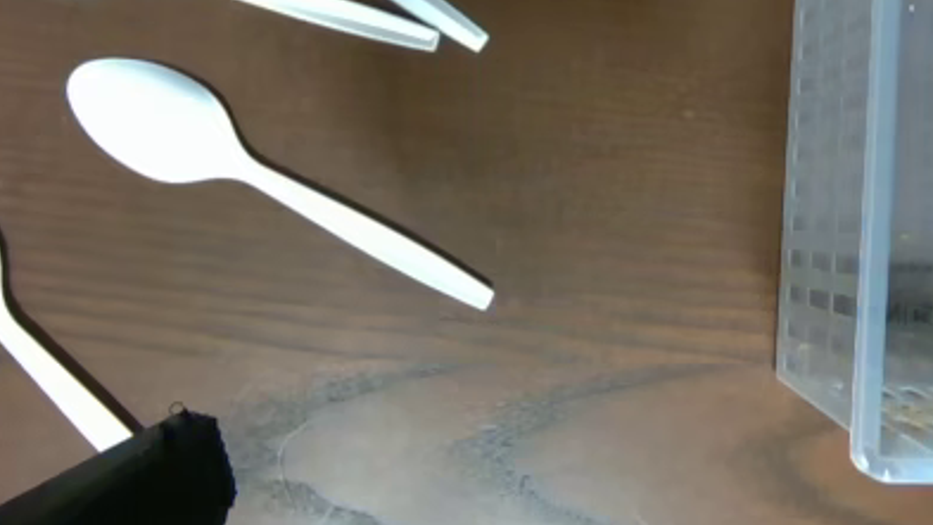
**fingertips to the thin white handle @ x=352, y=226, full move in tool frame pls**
Left by 8.3 centimetres, down by 6.6 centimetres, forward by 17.6 centimetres.

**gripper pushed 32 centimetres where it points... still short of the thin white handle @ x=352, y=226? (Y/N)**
N.

